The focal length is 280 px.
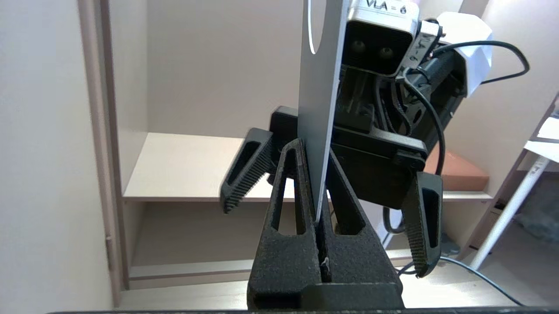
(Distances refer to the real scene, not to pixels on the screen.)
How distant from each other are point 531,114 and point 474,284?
2.583 ft

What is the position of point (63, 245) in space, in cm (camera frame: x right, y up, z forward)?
(-39.6, -15.5, 51.8)

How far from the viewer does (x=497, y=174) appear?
1.196 meters

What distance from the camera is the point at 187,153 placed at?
1.077m

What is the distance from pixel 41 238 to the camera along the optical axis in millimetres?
439

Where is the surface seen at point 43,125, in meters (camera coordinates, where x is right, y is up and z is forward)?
(-0.354, 0.054, 0.423)

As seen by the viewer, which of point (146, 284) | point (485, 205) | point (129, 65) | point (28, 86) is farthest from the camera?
point (485, 205)

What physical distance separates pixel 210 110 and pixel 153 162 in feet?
1.024

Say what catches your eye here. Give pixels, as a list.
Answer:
- sign (321, 109)

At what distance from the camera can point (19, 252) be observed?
0.383 meters

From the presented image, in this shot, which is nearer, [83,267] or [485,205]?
[83,267]

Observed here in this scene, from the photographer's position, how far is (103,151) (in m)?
0.660

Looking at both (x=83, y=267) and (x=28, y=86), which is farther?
(x=83, y=267)

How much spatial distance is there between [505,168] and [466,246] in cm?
41.6

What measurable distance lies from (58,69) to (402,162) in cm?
52.9

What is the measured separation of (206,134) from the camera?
1.201 meters

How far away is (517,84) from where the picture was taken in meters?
1.122

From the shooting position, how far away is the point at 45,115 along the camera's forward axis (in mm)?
427
